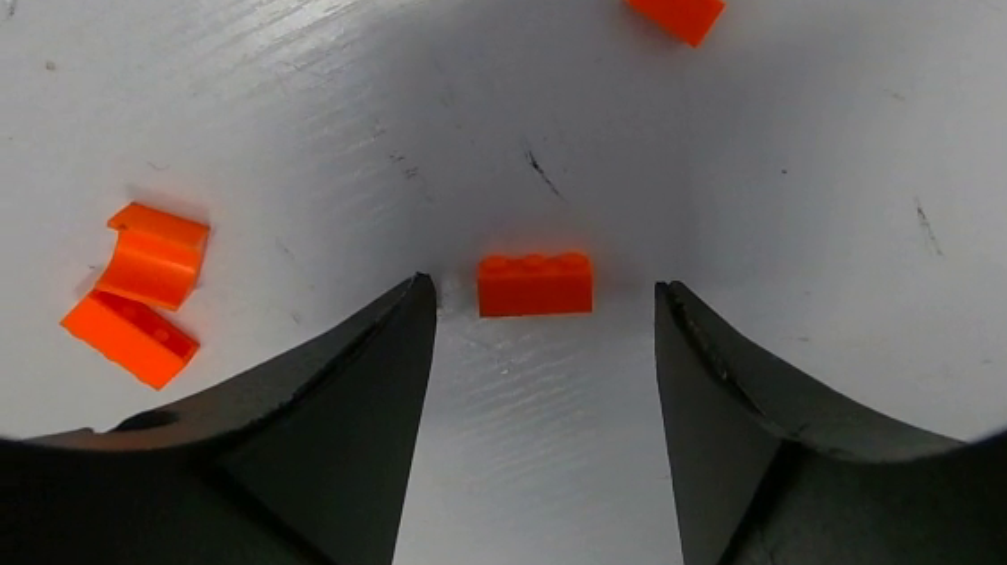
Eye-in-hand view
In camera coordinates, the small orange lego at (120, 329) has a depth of one hundred forty-three millimetres.
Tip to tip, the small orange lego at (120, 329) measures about twenty-three millimetres.
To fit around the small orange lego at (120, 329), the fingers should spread twelve millimetres.
